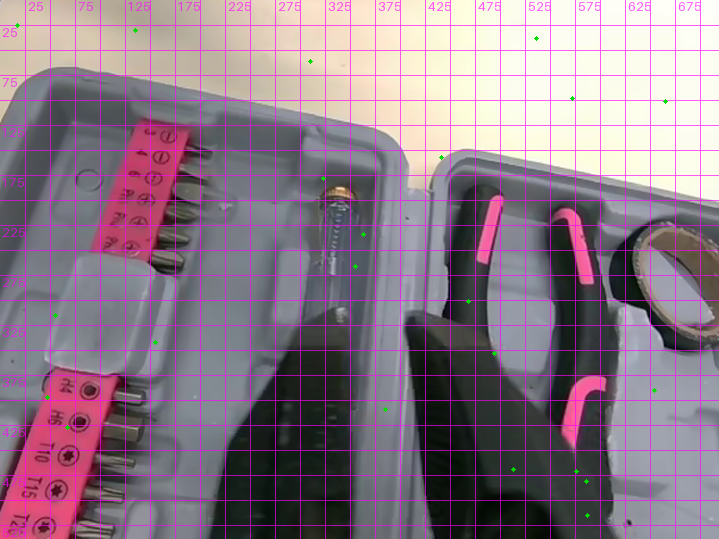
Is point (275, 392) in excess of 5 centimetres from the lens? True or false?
True
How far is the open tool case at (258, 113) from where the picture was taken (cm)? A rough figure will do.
Around 16 centimetres
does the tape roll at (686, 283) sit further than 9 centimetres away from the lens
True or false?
True
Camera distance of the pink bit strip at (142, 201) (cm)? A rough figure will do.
Around 15 centimetres
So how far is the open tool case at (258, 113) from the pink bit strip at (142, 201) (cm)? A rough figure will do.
Around 4 centimetres
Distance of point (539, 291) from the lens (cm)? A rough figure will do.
Around 17 centimetres
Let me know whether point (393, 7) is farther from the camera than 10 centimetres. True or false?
True
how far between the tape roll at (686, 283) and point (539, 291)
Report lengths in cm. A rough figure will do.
Around 6 centimetres
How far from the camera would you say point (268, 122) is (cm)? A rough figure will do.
Around 17 centimetres
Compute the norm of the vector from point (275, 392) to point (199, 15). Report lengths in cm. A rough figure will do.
Around 18 centimetres
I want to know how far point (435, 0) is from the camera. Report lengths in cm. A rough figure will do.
Around 23 centimetres
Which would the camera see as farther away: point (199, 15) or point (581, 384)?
Point (199, 15)
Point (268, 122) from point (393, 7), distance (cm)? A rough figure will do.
Around 9 centimetres
